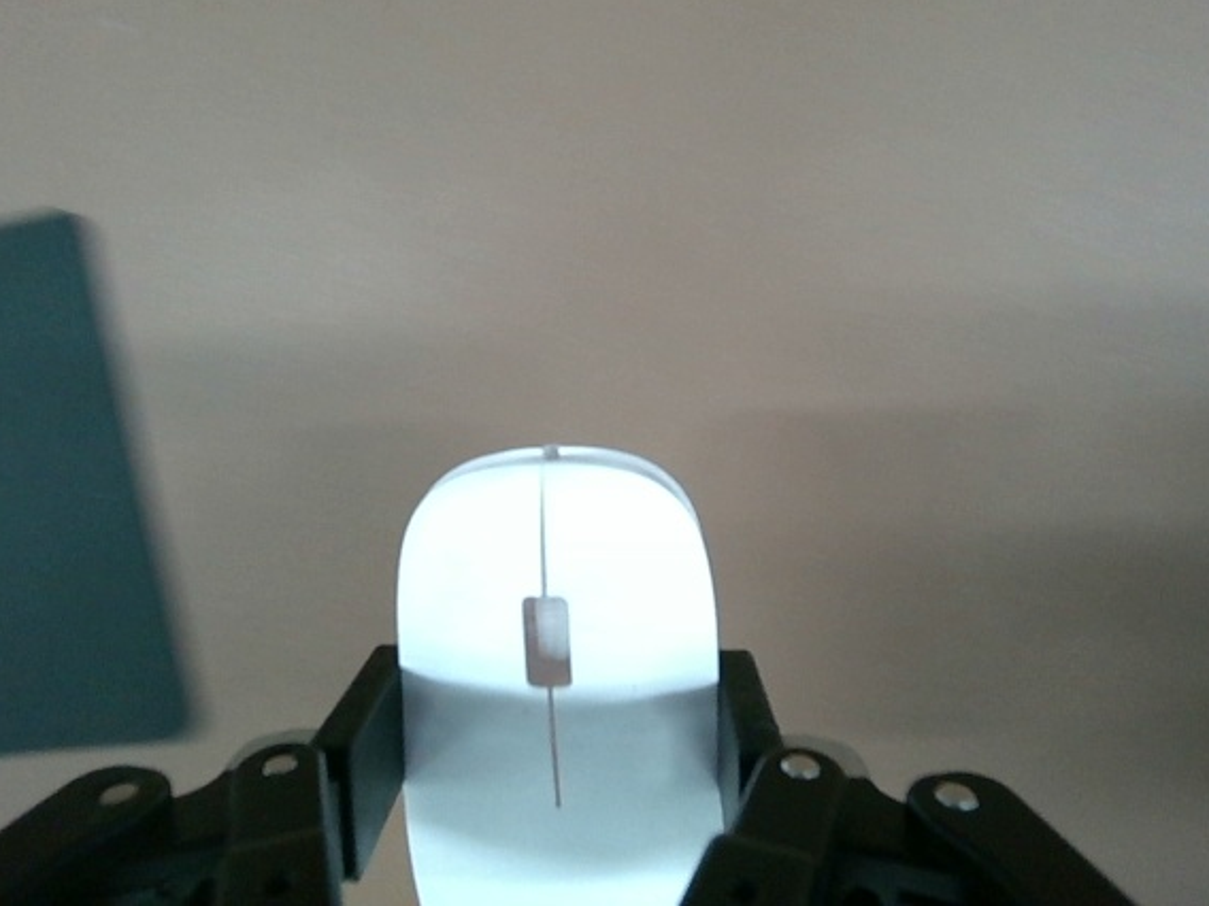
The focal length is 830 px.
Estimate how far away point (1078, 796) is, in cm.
28.3
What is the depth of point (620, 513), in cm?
14.4
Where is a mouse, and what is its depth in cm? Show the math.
Location: (556, 592)
Endpoints: (404, 677), (717, 673)
Apparent size = √((717 − 404)² + (677 − 673)²) = 313 px
Actual size ≈ 5.6 cm
Distance from the camera = focal length × actual size / apparent size = 830 × 5.6 / 313 = 14.8 cm
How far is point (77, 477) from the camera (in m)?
0.311
